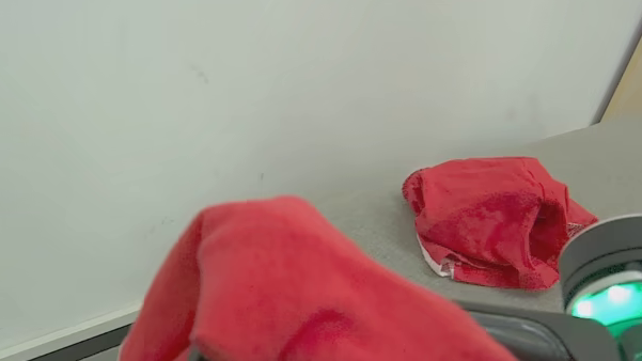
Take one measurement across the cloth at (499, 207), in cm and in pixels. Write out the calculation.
Actual size: about 13.5 cm
Edge pixels: (499, 158), (499, 286)
Size in pixels = 286 - 158 = 128 px
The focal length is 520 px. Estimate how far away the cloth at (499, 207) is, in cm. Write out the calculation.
Distance from the camera = focal length * actual size / size in pixels = 520 * 13.5 / 128 = 54.8 cm
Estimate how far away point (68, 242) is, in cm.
70.5
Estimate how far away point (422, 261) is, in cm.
55.6
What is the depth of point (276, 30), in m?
0.73
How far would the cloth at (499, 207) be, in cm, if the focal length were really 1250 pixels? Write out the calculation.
Distance from the camera = focal length * actual size / size in pixels = 1250 * 13.5 / 128 = 131.8 cm
